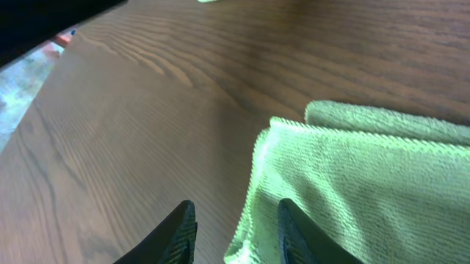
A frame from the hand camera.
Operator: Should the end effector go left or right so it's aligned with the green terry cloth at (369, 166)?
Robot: Easy: right.
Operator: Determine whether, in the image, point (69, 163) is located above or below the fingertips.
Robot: In the image, point (69, 163) is above the fingertips.
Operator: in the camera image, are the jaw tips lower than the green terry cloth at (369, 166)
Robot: Yes.
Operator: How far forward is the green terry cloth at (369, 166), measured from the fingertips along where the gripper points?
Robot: That'd be 4.9 centimetres.
